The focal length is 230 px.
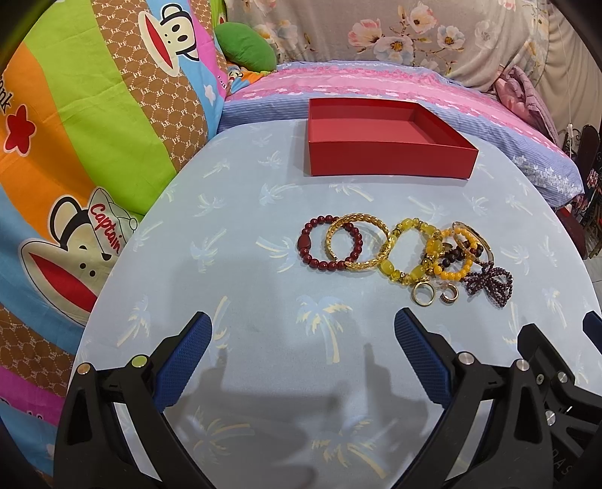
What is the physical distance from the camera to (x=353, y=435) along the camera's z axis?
10.6 cm

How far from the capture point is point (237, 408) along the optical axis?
12.3 centimetres

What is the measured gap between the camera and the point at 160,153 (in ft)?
1.021

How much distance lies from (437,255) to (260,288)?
153mm

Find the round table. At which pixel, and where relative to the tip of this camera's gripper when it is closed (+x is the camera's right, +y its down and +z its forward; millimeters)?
(233, 271), offset (-60, -10, 71)

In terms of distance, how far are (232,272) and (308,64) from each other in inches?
45.52

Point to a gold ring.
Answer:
(422, 296)

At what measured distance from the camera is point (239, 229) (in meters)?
0.237

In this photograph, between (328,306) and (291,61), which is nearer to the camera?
(328,306)

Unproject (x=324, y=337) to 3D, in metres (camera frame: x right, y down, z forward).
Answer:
(0.017, 0.067, 0.156)

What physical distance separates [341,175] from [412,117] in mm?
305

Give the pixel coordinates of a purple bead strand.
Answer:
(489, 287)

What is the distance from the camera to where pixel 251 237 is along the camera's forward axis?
0.744ft

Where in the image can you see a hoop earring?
(448, 292)

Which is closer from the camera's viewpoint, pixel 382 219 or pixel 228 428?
pixel 228 428

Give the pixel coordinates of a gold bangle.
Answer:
(371,256)

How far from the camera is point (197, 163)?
0.357 metres

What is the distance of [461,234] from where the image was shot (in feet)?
0.651

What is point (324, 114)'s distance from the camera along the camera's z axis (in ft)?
1.419

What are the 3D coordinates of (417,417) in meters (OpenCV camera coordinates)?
(0.077, 0.115, 0.107)

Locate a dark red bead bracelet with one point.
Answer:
[320,259]

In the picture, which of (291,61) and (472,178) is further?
(291,61)

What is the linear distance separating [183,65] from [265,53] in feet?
2.085
